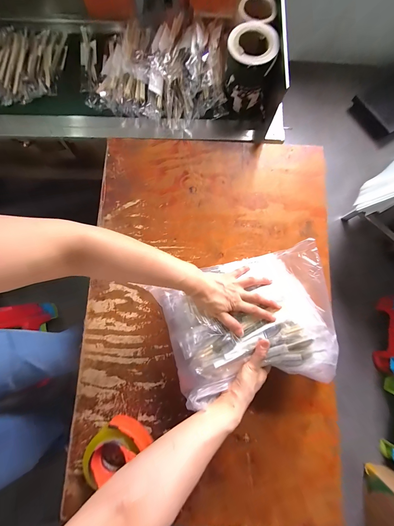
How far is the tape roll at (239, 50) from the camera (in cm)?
54.6
